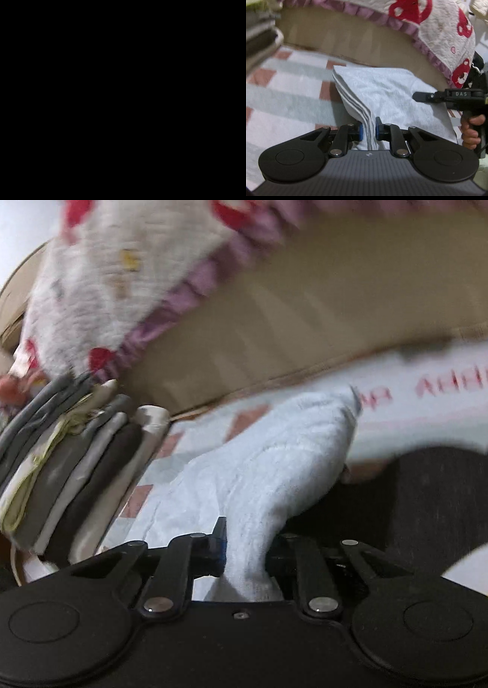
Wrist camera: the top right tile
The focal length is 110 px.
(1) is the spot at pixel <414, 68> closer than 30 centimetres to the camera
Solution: No.
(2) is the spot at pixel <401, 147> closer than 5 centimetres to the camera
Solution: No.
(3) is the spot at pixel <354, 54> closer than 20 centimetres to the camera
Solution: No.
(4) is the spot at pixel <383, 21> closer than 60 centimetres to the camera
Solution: Yes.
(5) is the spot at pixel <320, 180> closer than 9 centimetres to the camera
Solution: Yes.
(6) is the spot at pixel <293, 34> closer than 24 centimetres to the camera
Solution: No.
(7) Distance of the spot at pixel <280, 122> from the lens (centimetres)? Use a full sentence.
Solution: The spot at pixel <280, 122> has a depth from the camera of 15.0 centimetres.
